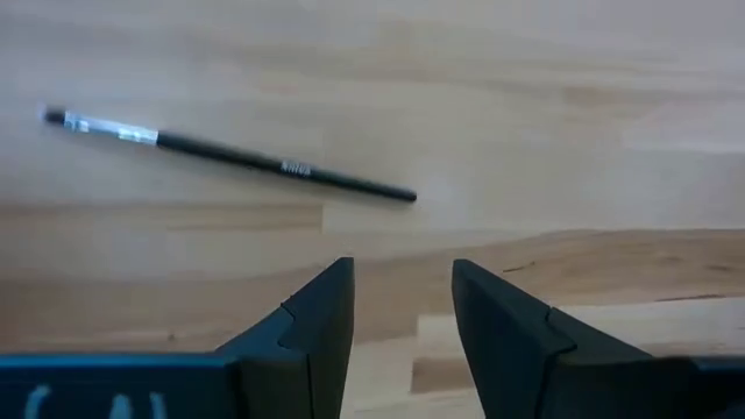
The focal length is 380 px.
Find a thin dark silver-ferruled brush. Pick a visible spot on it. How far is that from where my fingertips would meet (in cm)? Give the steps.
Where the fingertips would meet: at (410, 278), depth ≈ 11.0 cm
Thin dark silver-ferruled brush: at (227, 156), depth ≈ 15.0 cm
Forward = object depth - fingertip depth = 15.0 - 11.0 = 4.0 cm
Right of the fingertips ≈ -6.9 cm
Down from the fingertips ≈ -4.1 cm
Distance = sqrt(forward^2 + right^2 + down^2) = sqrt(4.0^2 + (-6.9)^2 + (-4.1)^2) = 9.0 cm
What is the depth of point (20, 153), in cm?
13.5
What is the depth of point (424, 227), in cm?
17.6
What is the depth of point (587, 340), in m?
0.06
